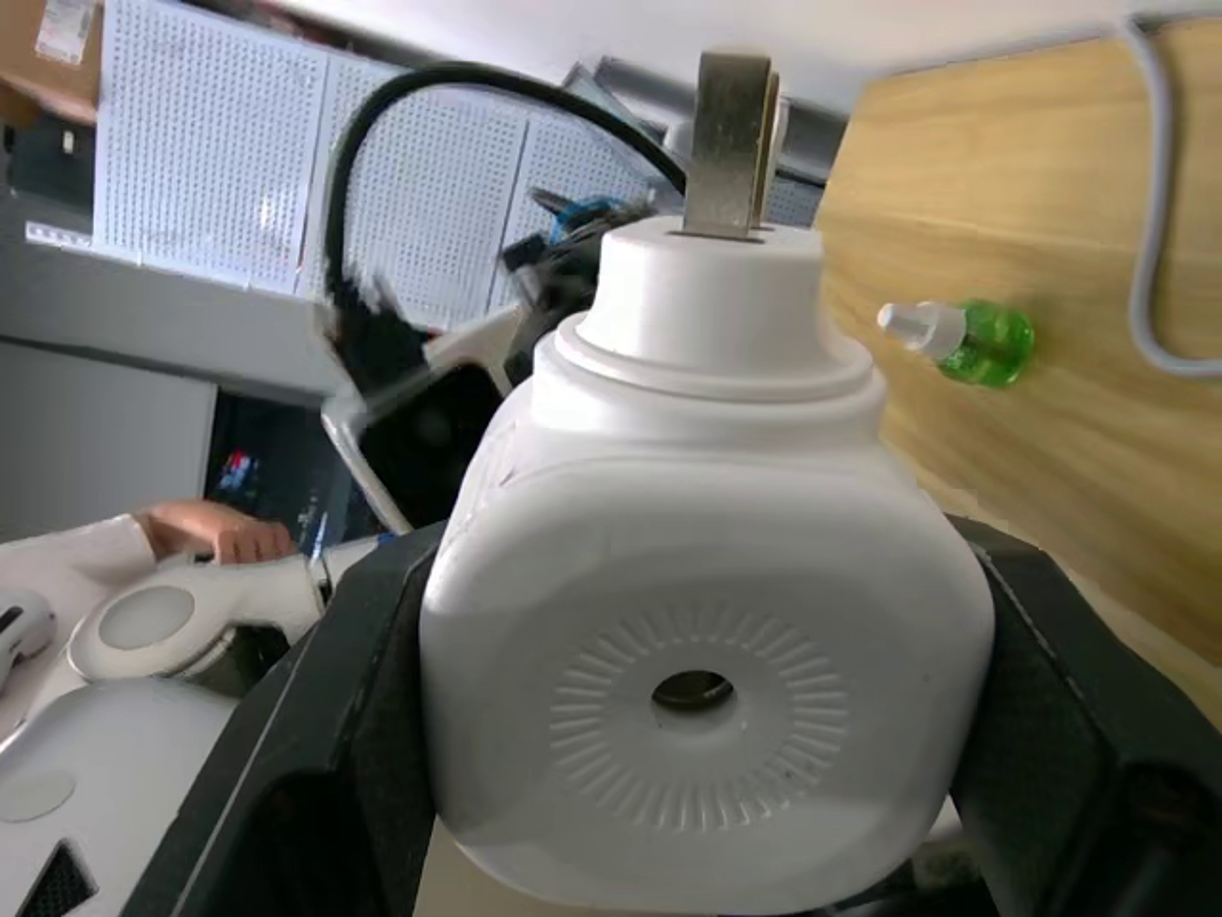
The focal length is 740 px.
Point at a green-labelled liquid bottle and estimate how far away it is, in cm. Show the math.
Location: (978, 342)
Edge pixels: (942, 370), (965, 301)
Span in the image = √((965 - 942)² + (370 - 301)²) = 73 px
Actual span ≈ 3.9 cm
Distance = focal length · actual span / span in the image = 740 · 3.9 / 73 = 39.5 cm
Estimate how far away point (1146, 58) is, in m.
0.348
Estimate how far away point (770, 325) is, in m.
0.067
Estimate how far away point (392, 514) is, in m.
0.214
